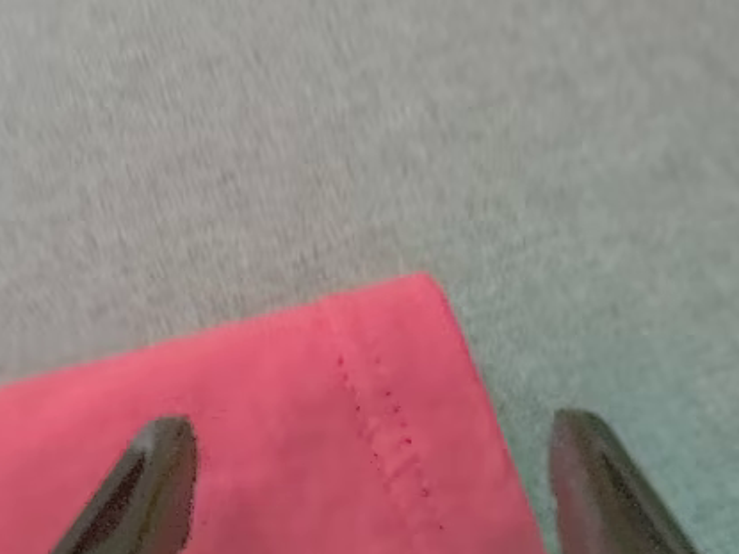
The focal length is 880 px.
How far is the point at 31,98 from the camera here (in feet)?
0.725

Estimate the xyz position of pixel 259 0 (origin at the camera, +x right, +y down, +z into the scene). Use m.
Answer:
(-0.028, -0.070, 0.227)

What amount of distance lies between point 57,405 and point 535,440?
0.268 ft

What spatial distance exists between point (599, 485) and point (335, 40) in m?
0.145

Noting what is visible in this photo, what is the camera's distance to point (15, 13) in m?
0.245

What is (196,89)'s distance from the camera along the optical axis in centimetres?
21.1

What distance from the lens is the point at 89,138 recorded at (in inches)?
8.20

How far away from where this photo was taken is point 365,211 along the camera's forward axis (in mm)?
180

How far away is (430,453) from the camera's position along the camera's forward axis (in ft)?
0.440

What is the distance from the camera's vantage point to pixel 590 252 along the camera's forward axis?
166 mm

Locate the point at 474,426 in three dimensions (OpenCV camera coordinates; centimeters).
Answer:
(1.7, 2.4, 13.9)

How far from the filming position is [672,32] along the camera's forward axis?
19.5 centimetres

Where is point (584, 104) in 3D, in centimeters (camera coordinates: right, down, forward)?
(4.5, -3.6, 18.7)

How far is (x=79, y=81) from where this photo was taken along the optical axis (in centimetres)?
22.2

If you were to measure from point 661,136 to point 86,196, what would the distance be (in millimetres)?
123

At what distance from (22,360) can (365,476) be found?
0.081 metres

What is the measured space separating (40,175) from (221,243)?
53 mm

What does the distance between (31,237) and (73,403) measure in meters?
0.055
